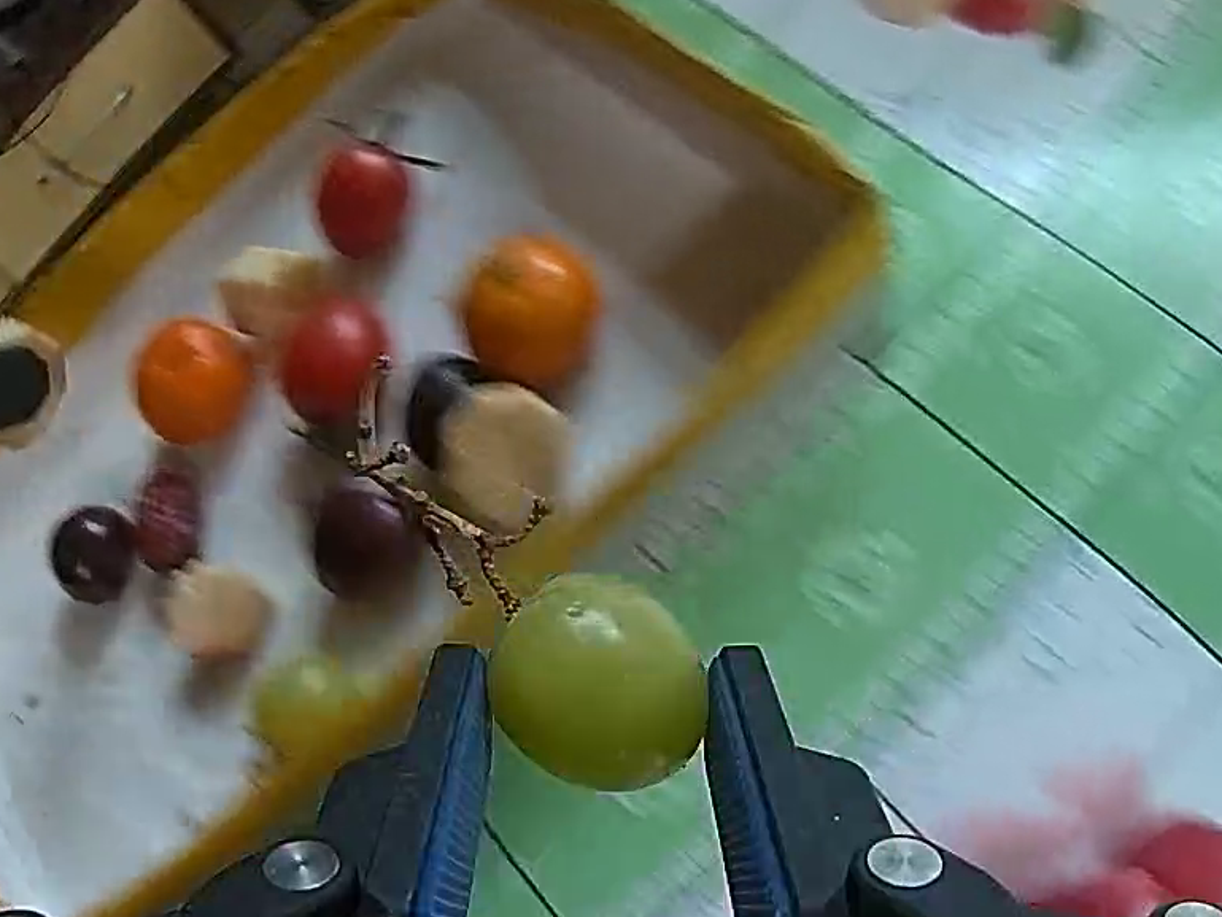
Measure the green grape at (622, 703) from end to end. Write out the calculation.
Real size ≈ 2.7 cm
Endpoints: (515, 617), (688, 757)
Size in the image = √((688 − 515)² + (757 − 617)²) = 223 px
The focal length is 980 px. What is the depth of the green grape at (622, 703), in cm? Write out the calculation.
Depth = focal length × real size / size in the image = 980 × 2.7 / 223 = 11.9 cm
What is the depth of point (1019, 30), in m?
0.236
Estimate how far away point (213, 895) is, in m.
0.072
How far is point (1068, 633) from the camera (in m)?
0.180
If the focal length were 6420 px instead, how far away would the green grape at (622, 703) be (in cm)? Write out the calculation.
Depth = focal length × real size / size in the image = 6420 × 2.7 / 223 = 77.7 cm
